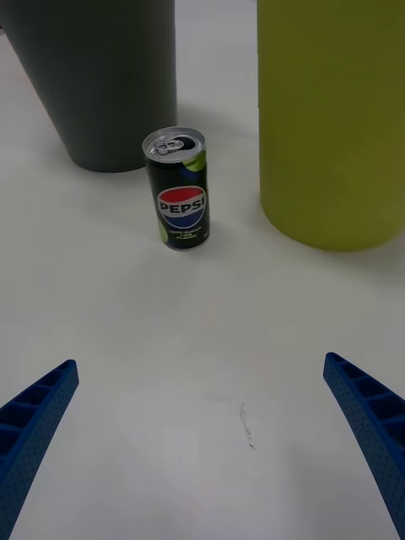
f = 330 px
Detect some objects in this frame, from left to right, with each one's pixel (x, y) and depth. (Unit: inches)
- black pepsi can: [175, 158], 10.2 in
- yellow-green bin: [332, 72], 7.9 in

